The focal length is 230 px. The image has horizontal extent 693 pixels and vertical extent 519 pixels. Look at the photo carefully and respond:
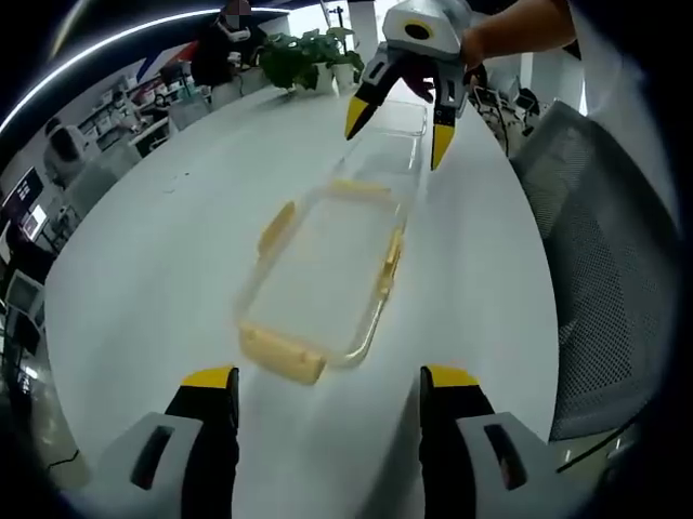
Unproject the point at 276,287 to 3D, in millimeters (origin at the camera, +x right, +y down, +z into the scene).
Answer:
(-55, 21, 187)

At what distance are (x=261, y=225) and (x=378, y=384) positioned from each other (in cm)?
19.5

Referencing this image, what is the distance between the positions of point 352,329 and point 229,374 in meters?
0.094

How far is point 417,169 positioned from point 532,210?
184 mm

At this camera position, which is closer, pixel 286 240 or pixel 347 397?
pixel 347 397

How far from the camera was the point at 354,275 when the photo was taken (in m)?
0.188

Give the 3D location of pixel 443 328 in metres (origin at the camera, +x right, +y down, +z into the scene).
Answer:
(0.074, 0.049, 0.152)

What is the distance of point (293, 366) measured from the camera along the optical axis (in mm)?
142

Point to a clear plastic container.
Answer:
[325,270]

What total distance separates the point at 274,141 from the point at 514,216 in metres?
0.430

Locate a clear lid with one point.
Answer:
[399, 140]

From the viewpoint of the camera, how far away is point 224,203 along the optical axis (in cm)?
27.7

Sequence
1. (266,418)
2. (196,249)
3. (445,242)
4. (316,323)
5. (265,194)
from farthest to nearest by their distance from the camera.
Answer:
(265,194) > (196,249) > (445,242) > (316,323) > (266,418)

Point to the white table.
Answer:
[162, 238]

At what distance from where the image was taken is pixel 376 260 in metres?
0.195

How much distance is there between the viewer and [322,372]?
0.142 m

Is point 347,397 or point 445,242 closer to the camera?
point 347,397

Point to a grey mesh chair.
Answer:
[606,270]

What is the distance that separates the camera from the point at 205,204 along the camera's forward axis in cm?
28.4

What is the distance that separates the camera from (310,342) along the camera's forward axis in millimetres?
156

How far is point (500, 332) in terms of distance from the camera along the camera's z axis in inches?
5.58
